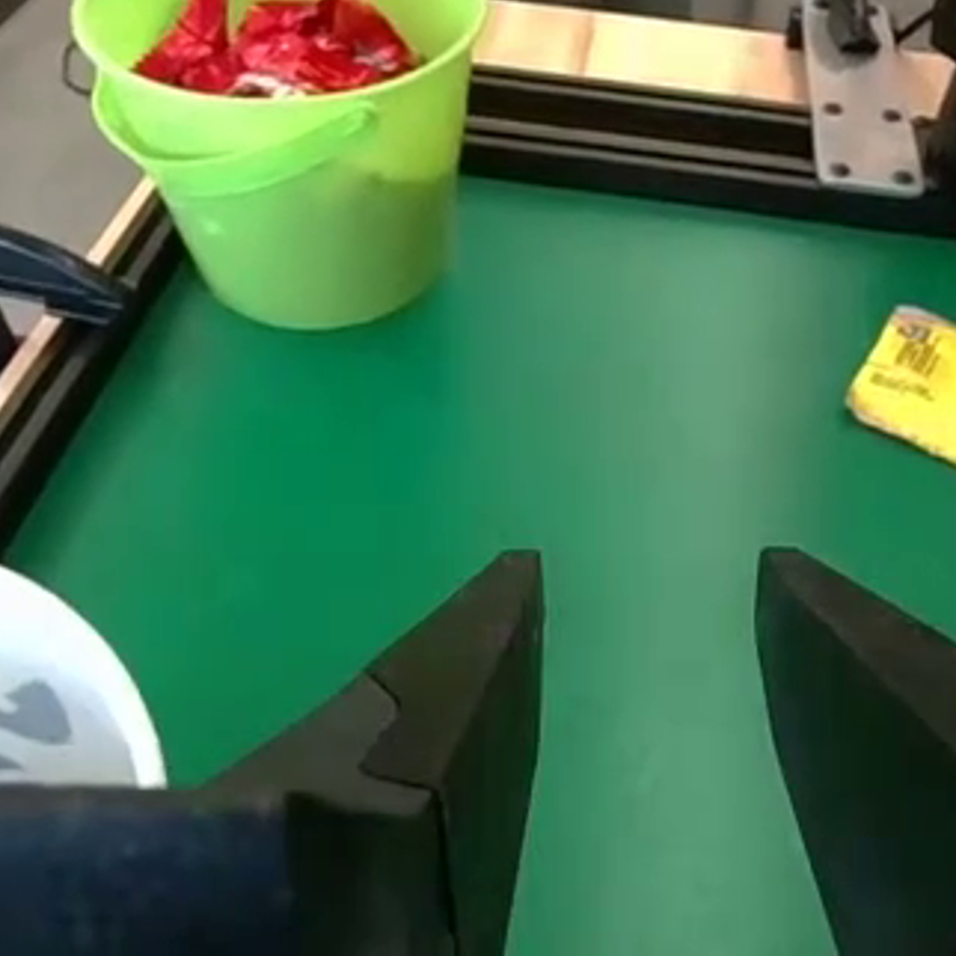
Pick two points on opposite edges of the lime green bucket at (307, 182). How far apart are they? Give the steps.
Real span ≈ 12.6 cm
Edge pixels: (96, 86), (457, 142)
Span in the image = √((457 - 96)² + (142 - 86)²) = 365 px
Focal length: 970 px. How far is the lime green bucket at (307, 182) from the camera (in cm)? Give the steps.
Distance from the camera = focal length · real span / span in the image = 970 · 12.6 / 365 = 33.5 cm
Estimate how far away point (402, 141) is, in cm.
33.6
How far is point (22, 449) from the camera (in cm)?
33.1
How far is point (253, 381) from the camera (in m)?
0.38
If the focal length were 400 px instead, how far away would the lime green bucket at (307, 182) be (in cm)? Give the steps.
Distance from the camera = focal length · real span / span in the image = 400 · 12.6 / 365 = 13.8 cm
